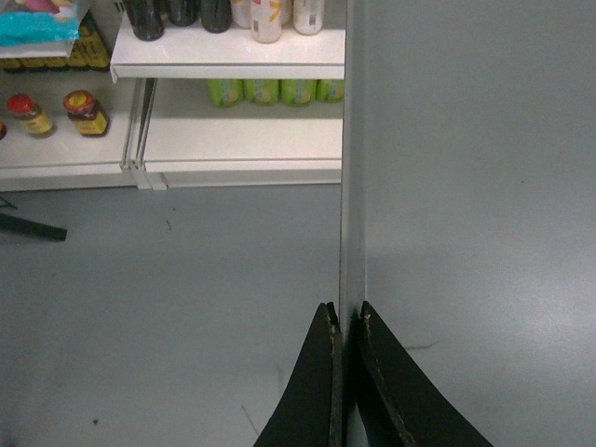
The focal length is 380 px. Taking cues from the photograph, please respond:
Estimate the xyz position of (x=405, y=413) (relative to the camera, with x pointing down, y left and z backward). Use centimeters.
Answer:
(3.2, -1.7, -6.5)

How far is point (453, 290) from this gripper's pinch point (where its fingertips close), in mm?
34

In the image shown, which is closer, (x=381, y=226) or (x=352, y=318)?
(x=352, y=318)

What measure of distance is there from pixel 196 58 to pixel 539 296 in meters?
0.85

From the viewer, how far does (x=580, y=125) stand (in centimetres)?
13.8

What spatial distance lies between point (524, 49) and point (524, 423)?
12.6 centimetres

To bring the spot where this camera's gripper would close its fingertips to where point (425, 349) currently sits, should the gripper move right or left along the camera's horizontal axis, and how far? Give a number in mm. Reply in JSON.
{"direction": "right", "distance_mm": 24}

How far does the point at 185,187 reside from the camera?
1104 mm

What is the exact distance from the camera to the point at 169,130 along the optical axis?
102.3cm

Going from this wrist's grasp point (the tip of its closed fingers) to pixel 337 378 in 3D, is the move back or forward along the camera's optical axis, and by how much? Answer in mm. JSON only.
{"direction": "back", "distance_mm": 28}

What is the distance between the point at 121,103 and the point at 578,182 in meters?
1.13

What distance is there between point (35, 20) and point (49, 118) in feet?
1.12

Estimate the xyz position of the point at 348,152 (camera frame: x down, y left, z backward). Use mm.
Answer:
(-23, -12, -111)

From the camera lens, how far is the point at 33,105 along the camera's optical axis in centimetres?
92.7

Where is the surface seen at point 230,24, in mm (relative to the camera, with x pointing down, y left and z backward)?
(-450, 168, -823)

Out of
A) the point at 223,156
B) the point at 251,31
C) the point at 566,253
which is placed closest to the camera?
the point at 566,253

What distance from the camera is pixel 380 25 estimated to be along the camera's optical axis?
0.13m

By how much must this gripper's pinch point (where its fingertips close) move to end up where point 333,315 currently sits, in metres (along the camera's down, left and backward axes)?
(-0.003, 0.002, 0.012)

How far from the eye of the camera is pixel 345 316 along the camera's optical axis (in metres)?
0.09

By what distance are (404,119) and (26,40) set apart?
855 millimetres

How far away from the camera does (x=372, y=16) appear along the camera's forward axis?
0.442 ft

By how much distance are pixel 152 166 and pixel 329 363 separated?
1.01m

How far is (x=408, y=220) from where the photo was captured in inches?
4.49

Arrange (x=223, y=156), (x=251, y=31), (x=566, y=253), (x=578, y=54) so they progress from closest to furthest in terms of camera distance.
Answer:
(x=566, y=253), (x=578, y=54), (x=251, y=31), (x=223, y=156)

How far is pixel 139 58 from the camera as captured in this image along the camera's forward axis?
78.7 centimetres

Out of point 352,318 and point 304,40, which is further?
point 304,40

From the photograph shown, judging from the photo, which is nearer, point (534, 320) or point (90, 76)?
point (534, 320)
